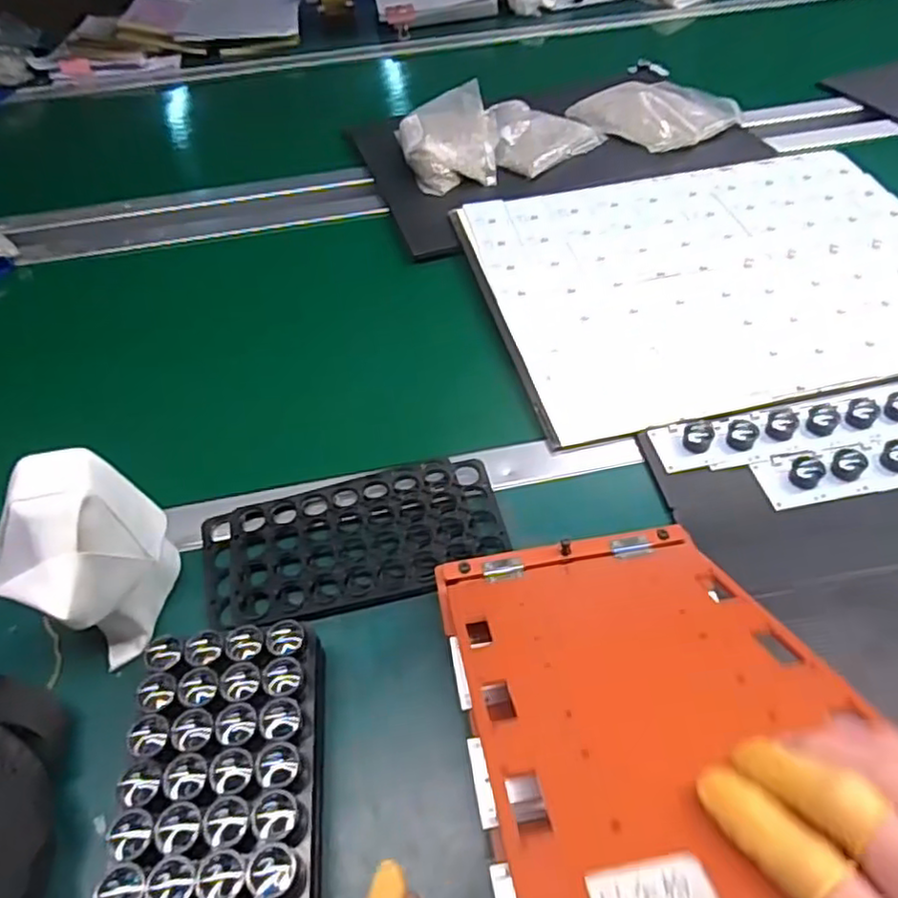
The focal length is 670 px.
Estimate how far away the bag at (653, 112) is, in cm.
89.4
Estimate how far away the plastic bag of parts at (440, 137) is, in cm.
84.1
